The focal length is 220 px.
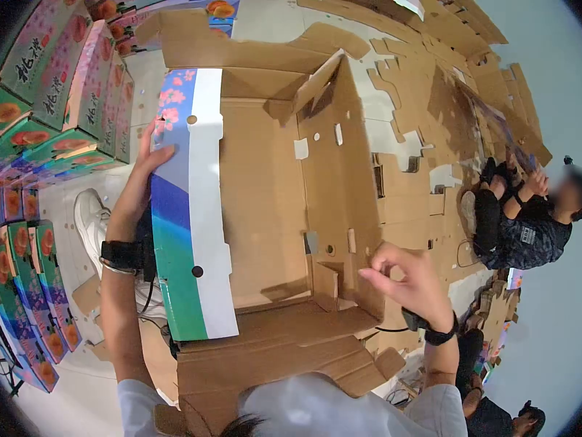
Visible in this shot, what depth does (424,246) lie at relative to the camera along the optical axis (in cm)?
73.7

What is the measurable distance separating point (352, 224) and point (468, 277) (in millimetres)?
1255

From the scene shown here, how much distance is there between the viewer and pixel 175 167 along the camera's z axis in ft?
0.827

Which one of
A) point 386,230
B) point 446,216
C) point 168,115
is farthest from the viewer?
point 446,216

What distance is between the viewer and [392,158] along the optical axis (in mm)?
656

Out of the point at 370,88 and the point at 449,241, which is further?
the point at 449,241

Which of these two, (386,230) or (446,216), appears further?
(446,216)

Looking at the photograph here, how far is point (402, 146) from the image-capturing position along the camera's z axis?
0.720 meters

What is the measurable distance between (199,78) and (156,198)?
0.611 feet

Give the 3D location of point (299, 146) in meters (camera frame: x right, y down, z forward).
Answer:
(0.016, -0.135, 0.404)

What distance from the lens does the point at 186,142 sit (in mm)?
257

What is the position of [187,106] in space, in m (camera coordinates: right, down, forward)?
(-0.145, -0.153, 0.257)

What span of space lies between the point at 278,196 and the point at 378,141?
0.473 meters

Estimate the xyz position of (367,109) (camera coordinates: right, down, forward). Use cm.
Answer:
(26.1, -37.2, 66.4)

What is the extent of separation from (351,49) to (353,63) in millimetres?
533

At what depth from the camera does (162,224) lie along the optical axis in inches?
9.63

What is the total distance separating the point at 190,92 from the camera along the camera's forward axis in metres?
0.259

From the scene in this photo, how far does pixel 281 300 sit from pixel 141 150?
32.5 centimetres

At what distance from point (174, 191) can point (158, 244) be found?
0.070 metres

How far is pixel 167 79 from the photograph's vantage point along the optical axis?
0.248 meters

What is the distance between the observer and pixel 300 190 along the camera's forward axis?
401 mm

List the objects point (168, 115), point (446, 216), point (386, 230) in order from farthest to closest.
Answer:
point (446, 216) → point (386, 230) → point (168, 115)
